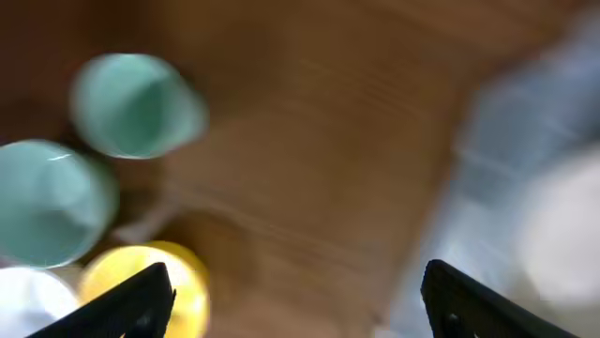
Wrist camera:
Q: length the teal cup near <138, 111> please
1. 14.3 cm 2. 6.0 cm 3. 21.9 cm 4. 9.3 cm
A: 1
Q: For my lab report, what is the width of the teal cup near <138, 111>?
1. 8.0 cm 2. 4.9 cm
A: 1
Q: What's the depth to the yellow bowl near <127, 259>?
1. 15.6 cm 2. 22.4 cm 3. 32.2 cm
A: 3
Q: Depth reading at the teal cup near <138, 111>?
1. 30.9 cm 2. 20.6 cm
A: 1
